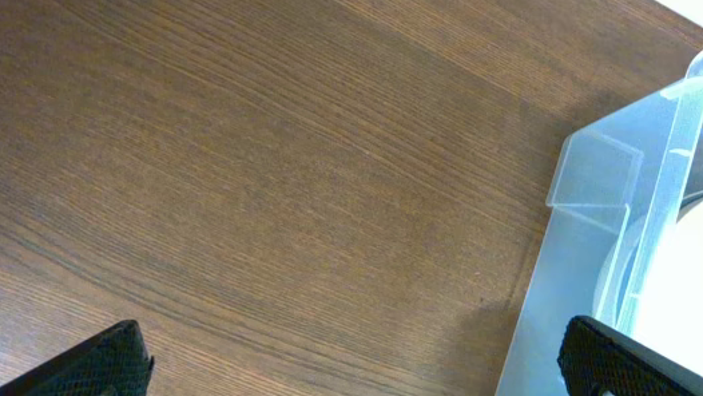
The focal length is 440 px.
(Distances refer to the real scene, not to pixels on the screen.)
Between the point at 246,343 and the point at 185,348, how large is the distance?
0.138 ft

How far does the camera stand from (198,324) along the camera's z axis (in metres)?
0.311

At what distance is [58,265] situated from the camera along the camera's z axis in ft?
0.983

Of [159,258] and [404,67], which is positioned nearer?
[159,258]

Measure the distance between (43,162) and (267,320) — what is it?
191 millimetres

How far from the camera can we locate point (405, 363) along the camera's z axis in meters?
0.331

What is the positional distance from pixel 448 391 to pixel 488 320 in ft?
0.205

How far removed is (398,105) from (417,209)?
8.4 centimetres

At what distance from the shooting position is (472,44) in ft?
1.169

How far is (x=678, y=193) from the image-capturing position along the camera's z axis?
22.1 centimetres

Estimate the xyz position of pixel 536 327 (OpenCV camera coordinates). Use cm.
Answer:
(13.6, 9.5, 31.8)

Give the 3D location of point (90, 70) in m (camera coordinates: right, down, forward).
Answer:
(-0.188, -0.092, 0.311)

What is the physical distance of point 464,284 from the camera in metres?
0.342

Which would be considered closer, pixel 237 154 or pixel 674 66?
pixel 237 154

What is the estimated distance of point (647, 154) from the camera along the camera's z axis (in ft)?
0.808

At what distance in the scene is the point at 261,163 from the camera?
32.5 cm

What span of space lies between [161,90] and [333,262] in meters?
0.179

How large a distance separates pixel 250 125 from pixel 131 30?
0.110 meters

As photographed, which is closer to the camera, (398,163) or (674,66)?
(398,163)

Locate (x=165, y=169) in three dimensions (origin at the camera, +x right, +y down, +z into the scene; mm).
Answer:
(-134, -21, 314)

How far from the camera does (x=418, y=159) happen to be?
343mm
